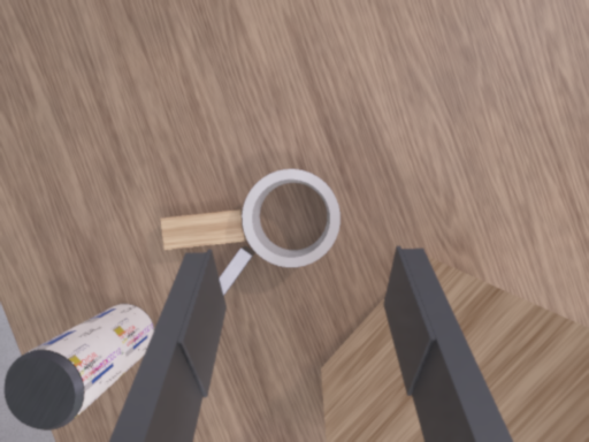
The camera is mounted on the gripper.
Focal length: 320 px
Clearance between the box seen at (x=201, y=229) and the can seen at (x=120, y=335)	82 millimeters
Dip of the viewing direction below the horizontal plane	86°
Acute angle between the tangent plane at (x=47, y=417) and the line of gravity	90°
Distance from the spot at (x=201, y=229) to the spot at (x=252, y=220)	61 millimeters
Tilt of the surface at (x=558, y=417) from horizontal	90°
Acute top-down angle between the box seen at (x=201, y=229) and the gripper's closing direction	5°
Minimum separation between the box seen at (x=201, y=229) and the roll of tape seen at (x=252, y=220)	5 millimeters
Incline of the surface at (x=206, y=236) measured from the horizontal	0°
